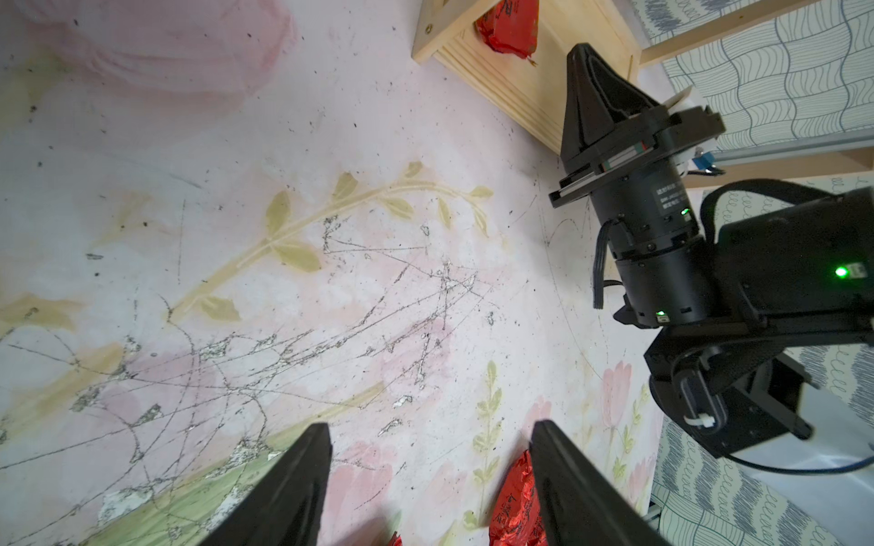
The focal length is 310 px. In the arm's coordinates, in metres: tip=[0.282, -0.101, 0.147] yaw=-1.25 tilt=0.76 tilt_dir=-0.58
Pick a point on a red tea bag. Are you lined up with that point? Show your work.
Red tea bag: at (508, 25)
Spot straight below the gripper: (313, 344)
Offset right in the picture ≈ 0.125 m
Offset up in the picture ≈ 0.210 m
Picture right, in the arm's axes = (cos(yaw), sin(yaw)) = (cos(-1.25), sin(-1.25)) = (0.315, -0.949)
Picture up, in the arm's axes = (-sin(yaw), cos(yaw)) = (0.949, 0.315)
Move = offset right × picture right + offset up × picture up = 0.125 × (0.315, -0.949) + 0.210 × (0.949, 0.315) = (0.239, -0.052) m
New position = tip + move = (0.282, -0.101) + (0.239, -0.052) = (0.521, -0.153) m
Distance to move = √(0.239² + (-0.052)²) = 0.245 m
Lined up (within 0.02 m)? 0.245 ≥ 0.02, so no
